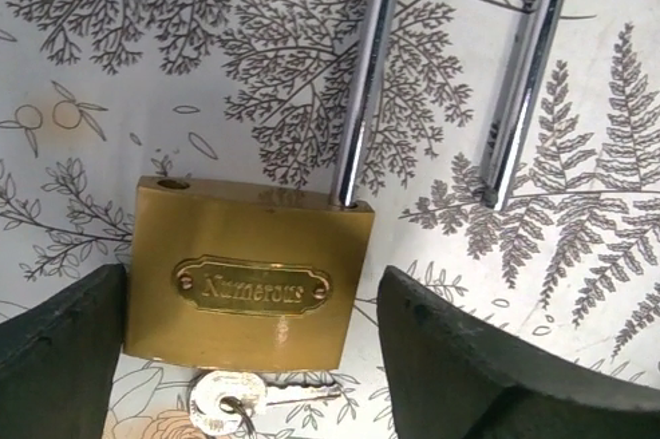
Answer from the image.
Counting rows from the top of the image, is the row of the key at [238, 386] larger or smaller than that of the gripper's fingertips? Larger
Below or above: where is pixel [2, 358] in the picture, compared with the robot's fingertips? Below
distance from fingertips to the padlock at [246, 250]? 1.6 cm
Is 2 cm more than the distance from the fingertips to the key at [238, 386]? No
